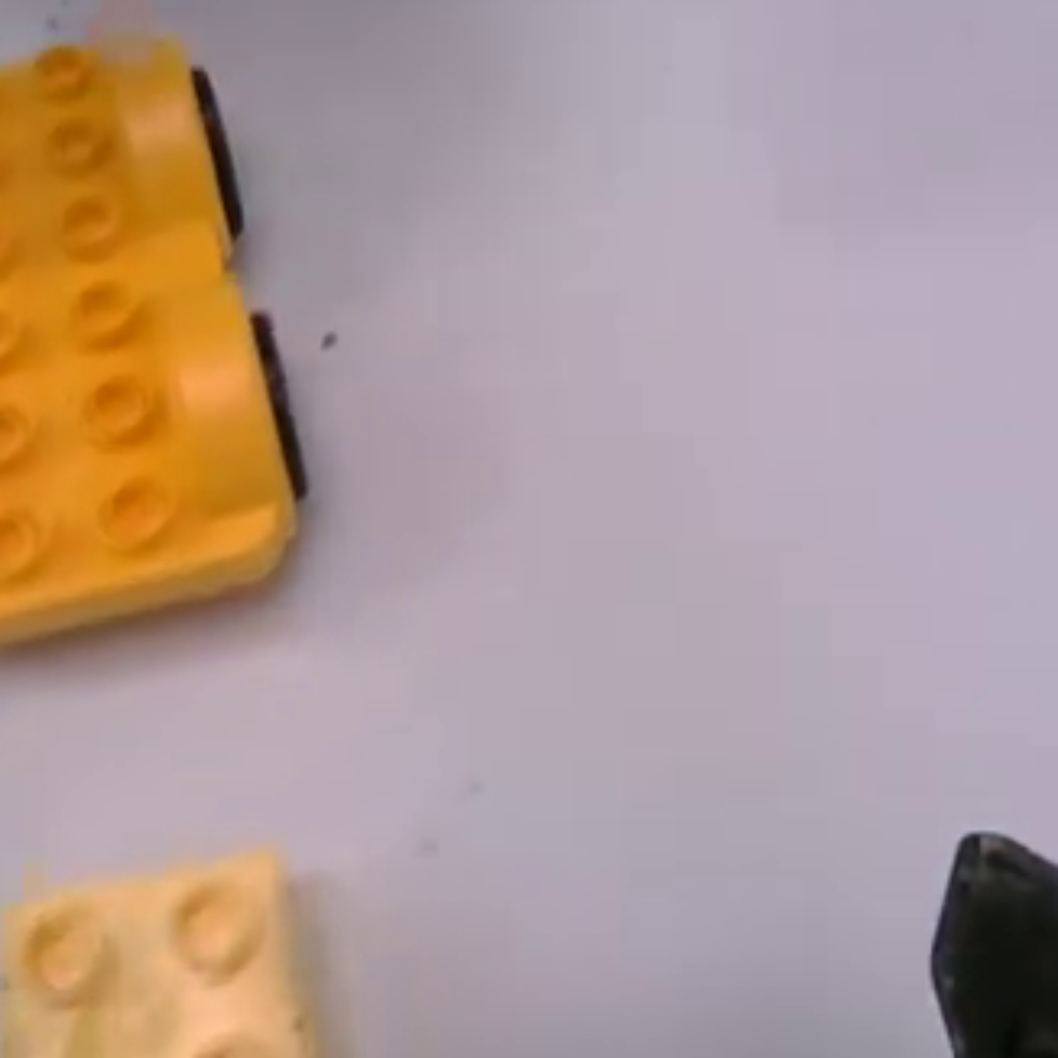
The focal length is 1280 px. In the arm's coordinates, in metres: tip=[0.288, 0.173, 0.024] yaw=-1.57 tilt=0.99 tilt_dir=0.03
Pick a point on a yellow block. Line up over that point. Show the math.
Yellow block: pixel (170, 1056)
Going straight down, the gripper lands at: (398, 1025)
Gap right in the image ≈ -0.024 m
Gap up in the image ≈ -0.005 m
Image right, in the arm's axes = (cos(yaw), sin(yaw)) = (cos(-1.57), sin(-1.57)) = (0.001, -1.000)
Image up, in the arm's axes = (-sin(yaw), cos(yaw)) = (1.000, 0.001)
Move = gap right × image right + gap up × image up = -0.024 × (0.001, -1.000) + (-0.005) × (1.000, 0.001) = (-0.005, 0.024) m
Target = tip + move = (0.288, 0.173) + (-0.005, 0.024) = (0.283, 0.197) m
Distance to move = √((-0.005)² + 0.024²) = 0.025 m
Lined up already (within 0.02 m)? 0.025 ≥ 0.02, so no
